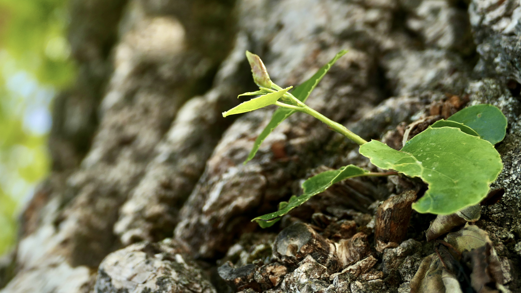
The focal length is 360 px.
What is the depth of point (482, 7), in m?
0.18
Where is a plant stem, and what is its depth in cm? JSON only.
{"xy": [320, 118], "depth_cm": 14.2}
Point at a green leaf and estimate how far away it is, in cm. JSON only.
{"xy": [442, 167], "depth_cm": 11.1}
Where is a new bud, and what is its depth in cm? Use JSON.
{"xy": [259, 71], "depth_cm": 13.9}
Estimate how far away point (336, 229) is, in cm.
15.8
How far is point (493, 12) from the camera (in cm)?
17.5
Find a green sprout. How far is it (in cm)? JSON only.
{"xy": [420, 156], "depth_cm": 12.0}
